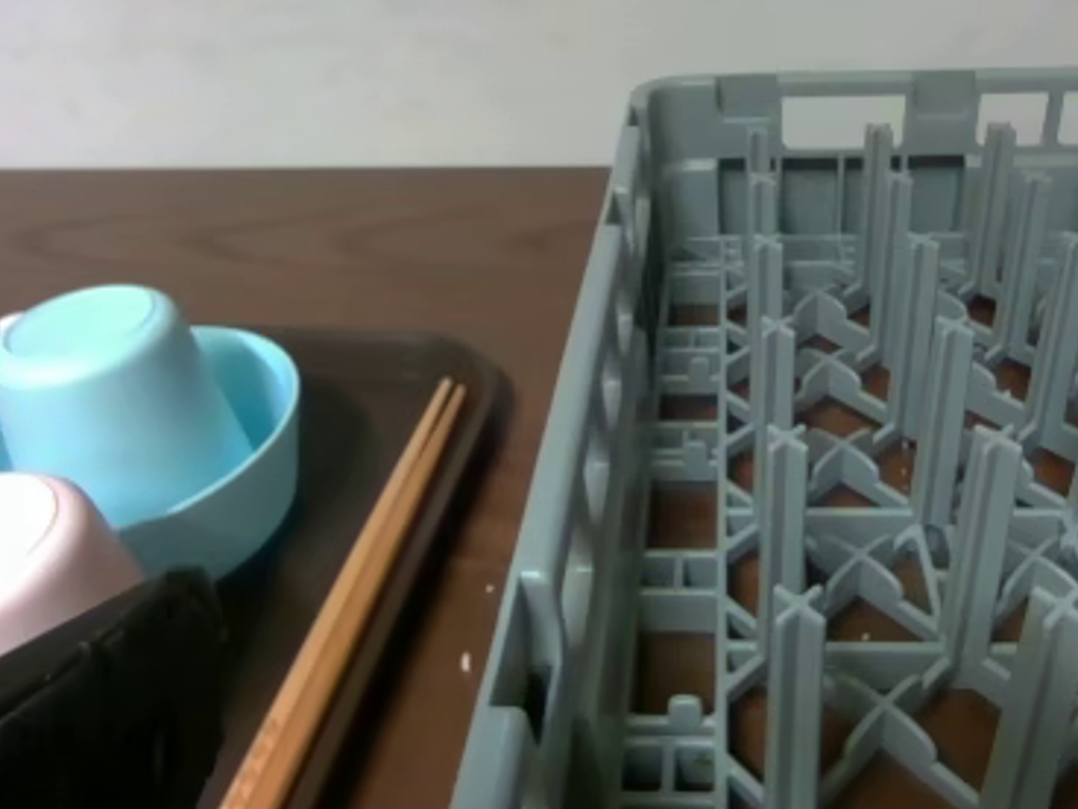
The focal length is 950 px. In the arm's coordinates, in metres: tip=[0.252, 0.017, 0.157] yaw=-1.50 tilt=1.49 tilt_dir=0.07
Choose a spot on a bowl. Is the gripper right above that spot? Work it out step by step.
Bowl: at (218, 523)
Where the gripper would land: below the image
Offset right in the image: about -0.157 m
Offset up in the image: about 0.165 m
Image right, in the arm's axes = (cos(yaw), sin(yaw)) = (cos(-1.50), sin(-1.50)) = (0.071, -0.997)
Image up, in the arm's axes = (-sin(yaw), cos(yaw)) = (0.997, 0.071)
Move = offset right * image right + offset up * image up = -0.157 * (0.071, -0.997) + 0.165 * (0.997, 0.071) = (0.153, 0.168) m
Goal = tip + move = (0.252, 0.017) + (0.153, 0.168) = (0.405, 0.185) m
Distance to move = sqrt(0.153^2 + 0.168^2) = 0.227 m
Lined up (within 0.02 m)? 0.227 >= 0.02, so no
